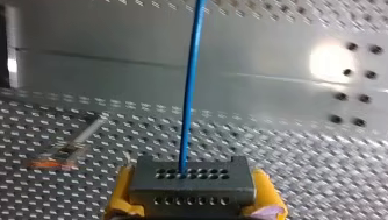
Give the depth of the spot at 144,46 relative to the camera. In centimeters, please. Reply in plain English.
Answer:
Somewhere near 43.8 cm.
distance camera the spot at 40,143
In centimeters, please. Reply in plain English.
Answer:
The camera is 47.0 cm from the spot at 40,143.
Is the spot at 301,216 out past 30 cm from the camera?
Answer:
Yes
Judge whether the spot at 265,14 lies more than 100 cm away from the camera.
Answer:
No
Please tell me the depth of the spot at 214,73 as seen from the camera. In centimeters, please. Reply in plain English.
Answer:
The camera is 44.4 cm from the spot at 214,73.
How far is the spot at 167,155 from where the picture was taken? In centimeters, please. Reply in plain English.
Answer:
Roughly 47.1 cm.
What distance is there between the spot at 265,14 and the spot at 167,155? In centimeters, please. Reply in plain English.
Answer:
Straight line: 21.7 cm.
